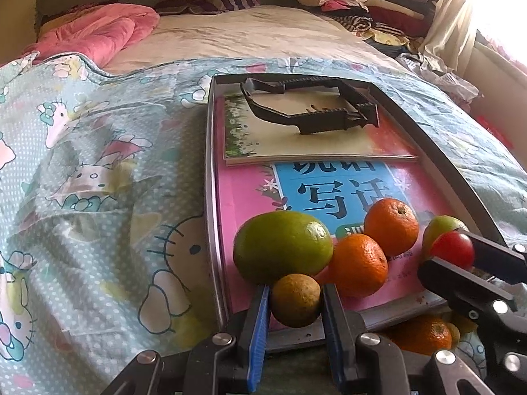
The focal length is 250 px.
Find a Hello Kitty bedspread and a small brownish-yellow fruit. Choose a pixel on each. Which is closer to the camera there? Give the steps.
Hello Kitty bedspread: at (87, 185), depth ≈ 16.7 cm
Small brownish-yellow fruit: at (296, 300), depth ≈ 10.8 cm
Depths: 10.8 < 16.7
Closer: small brownish-yellow fruit
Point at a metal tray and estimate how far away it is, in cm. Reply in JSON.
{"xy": [212, 193], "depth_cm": 15.6}
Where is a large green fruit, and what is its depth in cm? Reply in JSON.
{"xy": [284, 247], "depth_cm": 12.5}
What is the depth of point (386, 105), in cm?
30.1
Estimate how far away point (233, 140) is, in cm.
21.6
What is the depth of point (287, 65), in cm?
36.6
